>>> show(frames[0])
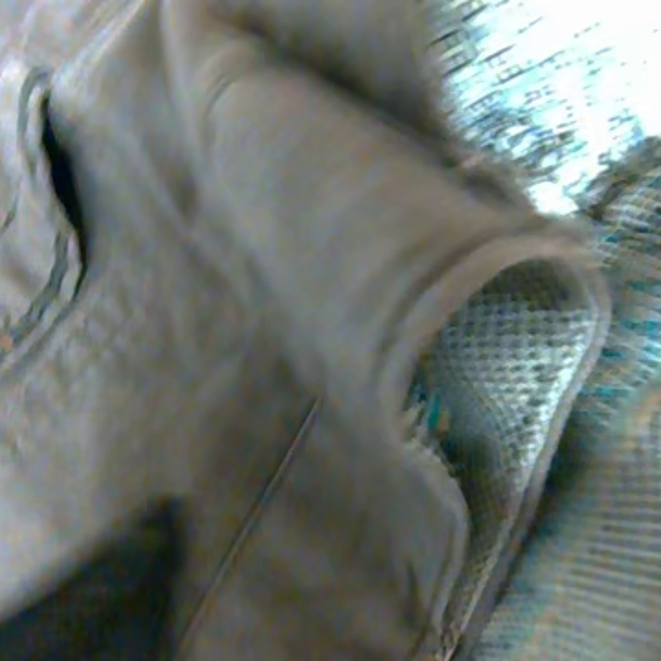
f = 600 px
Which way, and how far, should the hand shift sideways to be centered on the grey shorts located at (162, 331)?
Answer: Left by 4.3 centimeters.
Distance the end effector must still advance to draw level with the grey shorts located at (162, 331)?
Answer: 3.6 centimeters.
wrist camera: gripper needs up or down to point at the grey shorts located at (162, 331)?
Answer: Up.
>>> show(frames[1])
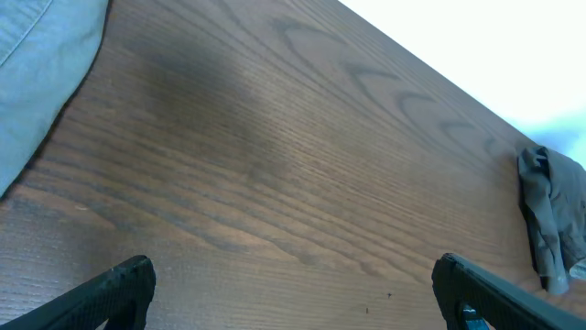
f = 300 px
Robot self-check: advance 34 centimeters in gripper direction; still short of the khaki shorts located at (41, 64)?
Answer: No.
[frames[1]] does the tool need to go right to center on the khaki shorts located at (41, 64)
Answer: No.
